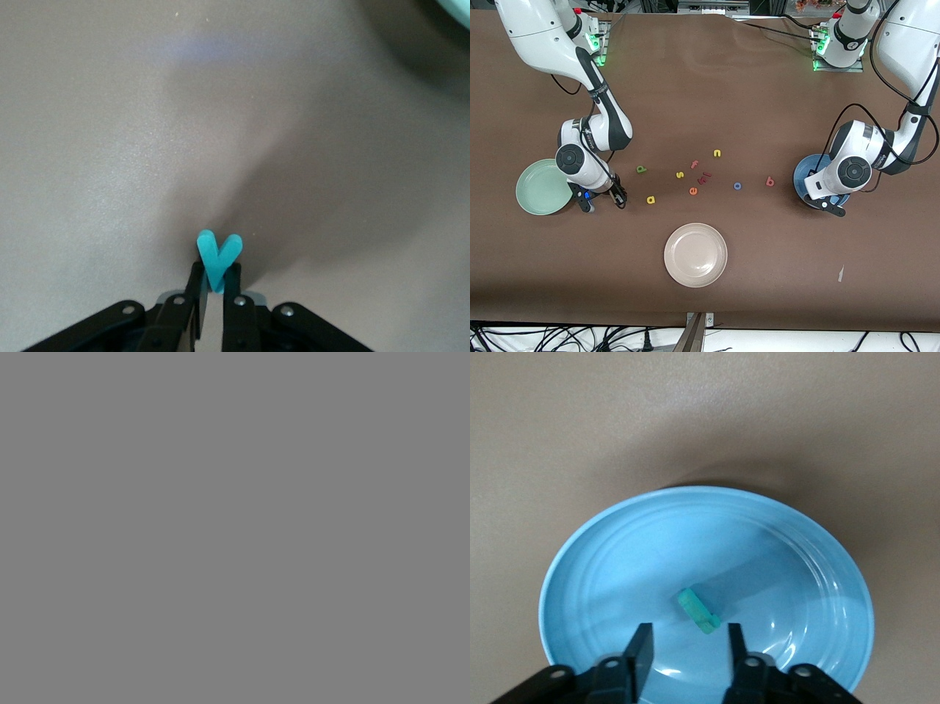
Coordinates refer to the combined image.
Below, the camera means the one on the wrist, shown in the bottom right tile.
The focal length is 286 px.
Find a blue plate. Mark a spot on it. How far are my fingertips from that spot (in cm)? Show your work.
Where the fingertips would meet: pixel (689, 638), depth ≈ 16.4 cm
Blue plate: pixel (617, 557), depth ≈ 17.4 cm
Ahead = object depth − fingertip depth = 17.4 − 16.4 = 1.0 cm
Right of the fingertips ≈ -4.5 cm
Down from the fingertips ≈ -4.6 cm
Total distance = √(ahead² + right² + down²) = √(1.0² + (-4.5)² + (-4.6)²) = 6.5 cm
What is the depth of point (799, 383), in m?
0.142
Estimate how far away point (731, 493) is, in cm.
13.7
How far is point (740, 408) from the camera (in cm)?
14.8
